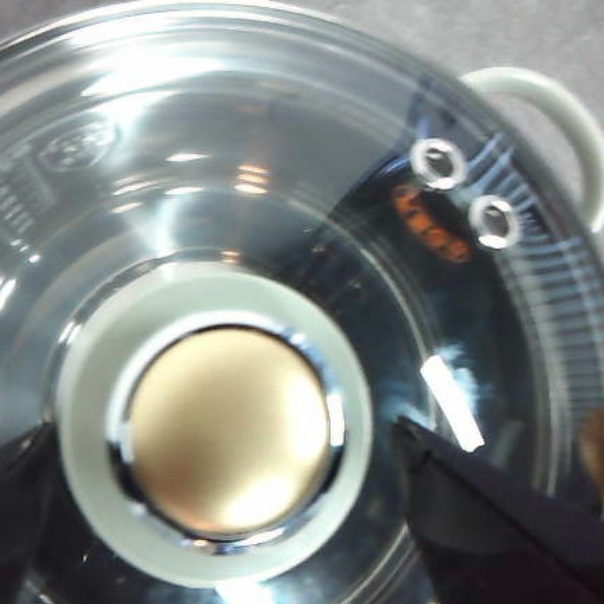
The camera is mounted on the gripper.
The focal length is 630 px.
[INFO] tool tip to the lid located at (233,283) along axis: 0.012 m
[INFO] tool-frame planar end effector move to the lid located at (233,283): 0.001 m right; 0.033 m up
